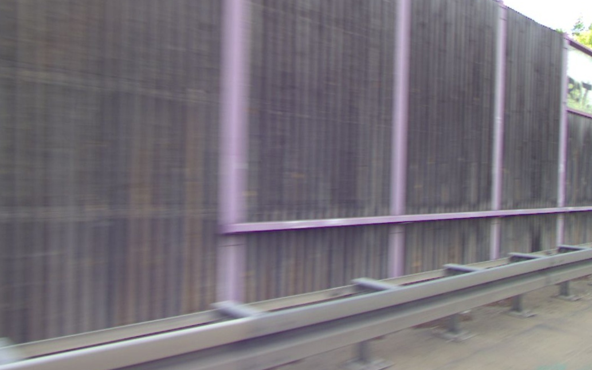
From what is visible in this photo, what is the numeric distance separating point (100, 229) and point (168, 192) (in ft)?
1.71

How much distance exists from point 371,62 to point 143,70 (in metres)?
2.30

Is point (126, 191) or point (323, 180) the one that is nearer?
point (126, 191)

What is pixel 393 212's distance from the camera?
5206 millimetres

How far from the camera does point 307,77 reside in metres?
4.47

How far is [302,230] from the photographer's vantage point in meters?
4.48

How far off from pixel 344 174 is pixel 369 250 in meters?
0.74

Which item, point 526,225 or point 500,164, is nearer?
point 500,164

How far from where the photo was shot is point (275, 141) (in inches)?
168

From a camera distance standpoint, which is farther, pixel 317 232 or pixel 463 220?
pixel 463 220

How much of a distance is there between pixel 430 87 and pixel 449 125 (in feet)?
1.72

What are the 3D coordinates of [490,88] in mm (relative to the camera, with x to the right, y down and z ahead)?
(2165, -1036, 6537)

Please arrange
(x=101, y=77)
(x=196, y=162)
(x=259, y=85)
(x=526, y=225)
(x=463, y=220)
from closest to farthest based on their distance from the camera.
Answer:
1. (x=101, y=77)
2. (x=196, y=162)
3. (x=259, y=85)
4. (x=463, y=220)
5. (x=526, y=225)

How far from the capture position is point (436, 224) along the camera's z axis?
589cm

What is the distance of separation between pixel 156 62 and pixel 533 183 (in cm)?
564

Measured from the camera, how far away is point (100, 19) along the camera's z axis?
3.19 metres

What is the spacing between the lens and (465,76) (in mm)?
6212

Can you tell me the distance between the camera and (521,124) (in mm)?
7205

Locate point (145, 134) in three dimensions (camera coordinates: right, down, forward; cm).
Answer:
(-93, -30, 346)

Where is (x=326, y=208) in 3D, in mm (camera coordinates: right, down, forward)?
(244, 187, 4689)

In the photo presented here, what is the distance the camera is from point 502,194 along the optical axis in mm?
6928

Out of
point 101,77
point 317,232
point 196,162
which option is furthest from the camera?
point 317,232

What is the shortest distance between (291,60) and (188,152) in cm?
118
